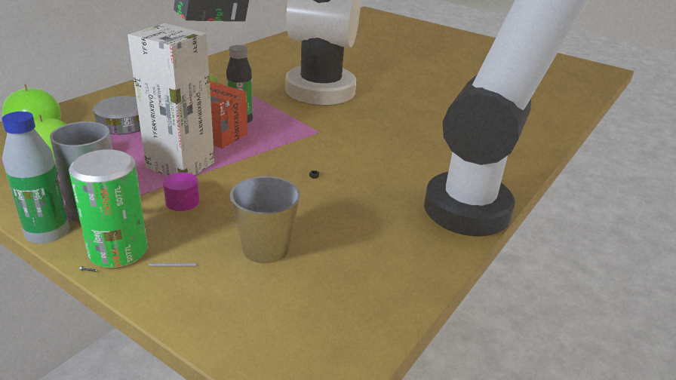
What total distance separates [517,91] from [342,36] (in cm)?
43.4

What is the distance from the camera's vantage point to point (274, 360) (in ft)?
1.780

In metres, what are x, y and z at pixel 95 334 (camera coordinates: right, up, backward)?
(-0.666, -0.397, -1.544)

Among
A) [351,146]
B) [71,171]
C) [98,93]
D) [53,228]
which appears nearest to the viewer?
[71,171]

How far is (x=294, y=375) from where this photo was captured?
529mm

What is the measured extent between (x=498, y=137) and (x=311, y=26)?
0.470 metres

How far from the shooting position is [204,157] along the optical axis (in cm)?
82.6

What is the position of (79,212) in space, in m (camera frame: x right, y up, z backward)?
(-0.279, -0.025, -0.606)

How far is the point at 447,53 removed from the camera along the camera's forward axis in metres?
1.371

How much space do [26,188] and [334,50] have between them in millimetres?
591

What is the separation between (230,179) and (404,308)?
338mm

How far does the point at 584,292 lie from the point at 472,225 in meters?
1.335

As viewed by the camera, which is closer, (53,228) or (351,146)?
(53,228)

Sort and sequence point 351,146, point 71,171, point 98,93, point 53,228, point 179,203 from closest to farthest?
point 71,171 < point 53,228 < point 179,203 < point 351,146 < point 98,93

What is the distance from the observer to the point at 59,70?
1.187 meters

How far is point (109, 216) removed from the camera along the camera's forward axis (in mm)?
598

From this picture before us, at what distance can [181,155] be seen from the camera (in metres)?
0.779

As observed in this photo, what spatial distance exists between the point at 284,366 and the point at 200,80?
0.415 metres

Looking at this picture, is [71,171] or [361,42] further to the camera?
[361,42]

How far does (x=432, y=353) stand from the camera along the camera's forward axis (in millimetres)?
1592

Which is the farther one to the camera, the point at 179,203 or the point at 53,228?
the point at 179,203

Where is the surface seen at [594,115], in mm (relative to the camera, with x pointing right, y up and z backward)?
(503, 146, -1104)

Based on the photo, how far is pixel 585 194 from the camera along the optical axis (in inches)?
94.14
